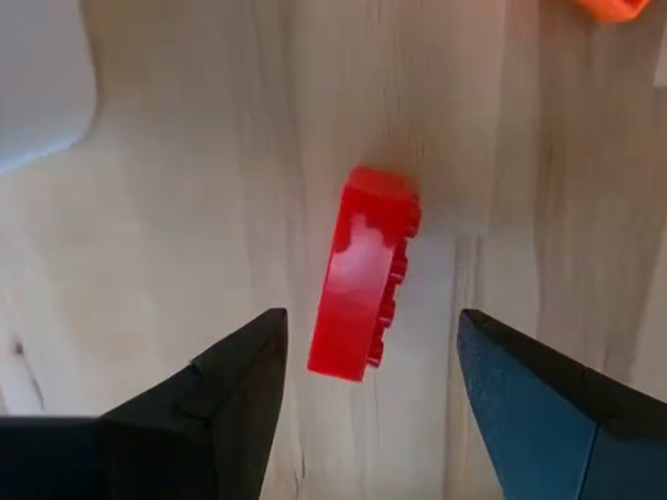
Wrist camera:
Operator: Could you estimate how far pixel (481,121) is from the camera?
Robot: 14.1 cm.
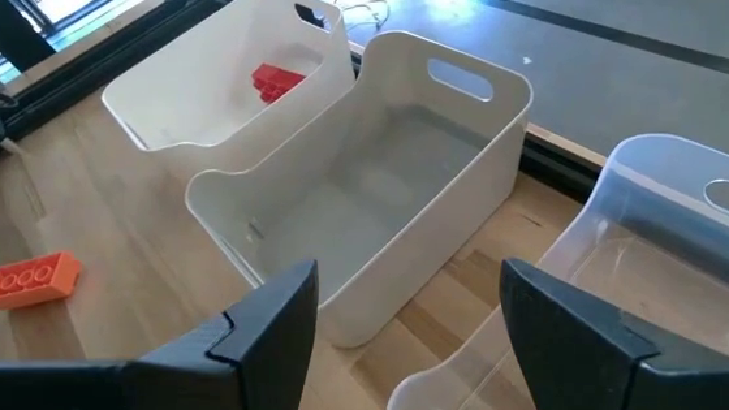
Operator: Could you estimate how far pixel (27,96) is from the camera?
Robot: 55.0 cm.
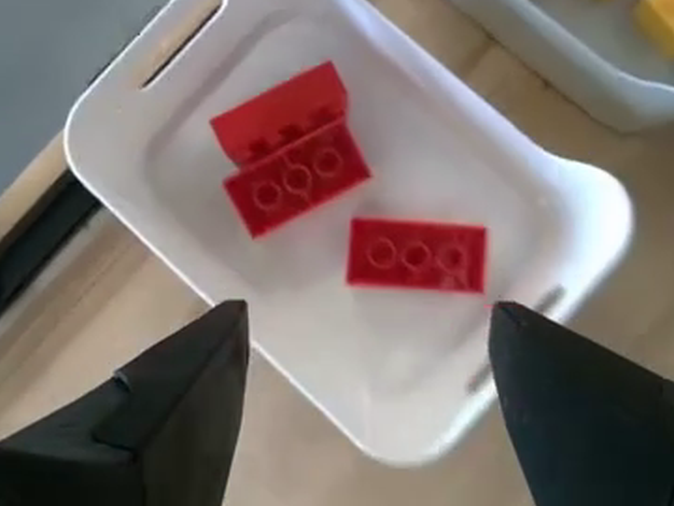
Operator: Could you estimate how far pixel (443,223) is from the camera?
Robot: 30.2 cm.
